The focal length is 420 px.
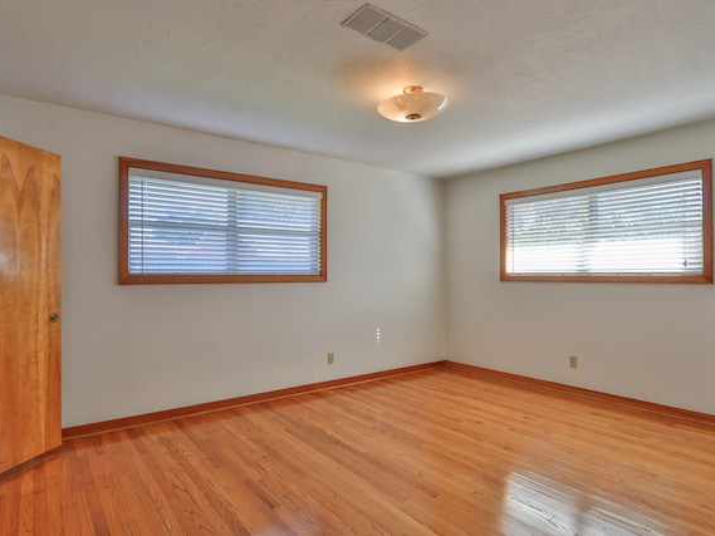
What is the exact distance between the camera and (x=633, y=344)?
3842 mm

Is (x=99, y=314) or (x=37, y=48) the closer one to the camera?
(x=37, y=48)

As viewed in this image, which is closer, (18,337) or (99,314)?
(18,337)

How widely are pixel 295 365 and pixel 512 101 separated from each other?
3069mm

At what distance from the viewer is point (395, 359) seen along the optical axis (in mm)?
5080

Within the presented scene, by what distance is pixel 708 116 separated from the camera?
331 cm

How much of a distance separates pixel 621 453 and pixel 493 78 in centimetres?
263

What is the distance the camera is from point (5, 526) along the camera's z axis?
1.98 metres

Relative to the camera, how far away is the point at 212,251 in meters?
3.77

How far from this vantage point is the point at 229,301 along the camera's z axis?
3.83 metres

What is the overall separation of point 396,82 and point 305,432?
8.53ft

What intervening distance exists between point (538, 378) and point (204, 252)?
3.71 metres

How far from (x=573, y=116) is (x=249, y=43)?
2510 mm

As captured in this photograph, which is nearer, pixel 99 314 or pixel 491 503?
pixel 491 503

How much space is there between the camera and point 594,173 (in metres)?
4.11

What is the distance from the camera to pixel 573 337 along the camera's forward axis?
428cm

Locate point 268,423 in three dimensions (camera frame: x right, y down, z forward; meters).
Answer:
(-0.73, 1.27, 3.37)

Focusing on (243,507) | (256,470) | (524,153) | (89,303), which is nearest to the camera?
(243,507)

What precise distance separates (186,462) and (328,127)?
2741mm

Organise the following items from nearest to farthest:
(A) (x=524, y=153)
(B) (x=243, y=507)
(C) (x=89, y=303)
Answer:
(B) (x=243, y=507) → (C) (x=89, y=303) → (A) (x=524, y=153)

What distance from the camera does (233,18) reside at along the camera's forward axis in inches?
79.6

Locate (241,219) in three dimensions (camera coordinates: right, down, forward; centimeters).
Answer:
(-110, -47, 394)

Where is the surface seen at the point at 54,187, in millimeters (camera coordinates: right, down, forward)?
(-2065, -548, 2814)
